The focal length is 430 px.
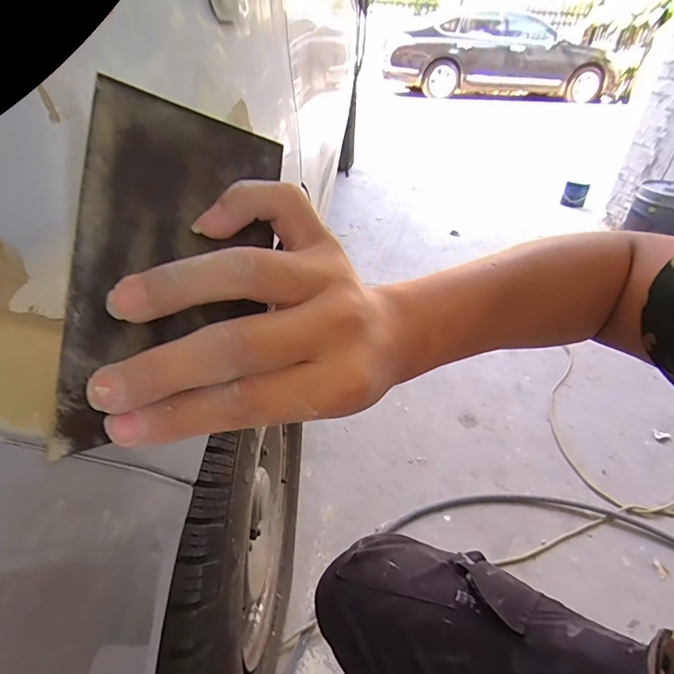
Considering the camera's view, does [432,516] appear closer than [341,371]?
No

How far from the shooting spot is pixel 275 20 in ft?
1.371

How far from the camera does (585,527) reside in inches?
36.70

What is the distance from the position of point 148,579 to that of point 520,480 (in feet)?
3.258

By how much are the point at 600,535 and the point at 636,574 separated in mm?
86

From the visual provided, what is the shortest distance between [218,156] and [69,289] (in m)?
0.080

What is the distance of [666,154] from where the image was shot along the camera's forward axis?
85.27 inches

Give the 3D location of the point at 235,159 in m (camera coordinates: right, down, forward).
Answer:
(-0.044, -0.076, 0.187)

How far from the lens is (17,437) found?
5.37 inches

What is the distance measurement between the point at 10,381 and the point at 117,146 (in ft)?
0.300

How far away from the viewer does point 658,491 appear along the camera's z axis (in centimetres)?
103.0

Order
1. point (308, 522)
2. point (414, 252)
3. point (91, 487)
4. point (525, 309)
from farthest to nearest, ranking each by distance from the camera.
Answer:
point (414, 252), point (308, 522), point (525, 309), point (91, 487)

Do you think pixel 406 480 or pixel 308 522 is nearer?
pixel 308 522

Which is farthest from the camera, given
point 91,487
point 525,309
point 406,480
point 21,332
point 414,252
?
point 414,252

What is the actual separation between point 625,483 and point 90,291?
124.1 cm

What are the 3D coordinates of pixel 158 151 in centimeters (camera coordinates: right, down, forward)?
(-7.0, -7.3, 17.0)

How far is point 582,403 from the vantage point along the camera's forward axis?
1.252 meters

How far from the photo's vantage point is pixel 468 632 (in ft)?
1.530

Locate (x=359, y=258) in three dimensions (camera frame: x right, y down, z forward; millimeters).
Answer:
(97, -340, 1875)

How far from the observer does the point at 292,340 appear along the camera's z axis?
15.9 cm

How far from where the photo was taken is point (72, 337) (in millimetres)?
152

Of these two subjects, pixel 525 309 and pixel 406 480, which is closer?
pixel 525 309

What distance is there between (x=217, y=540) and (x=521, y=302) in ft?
0.993
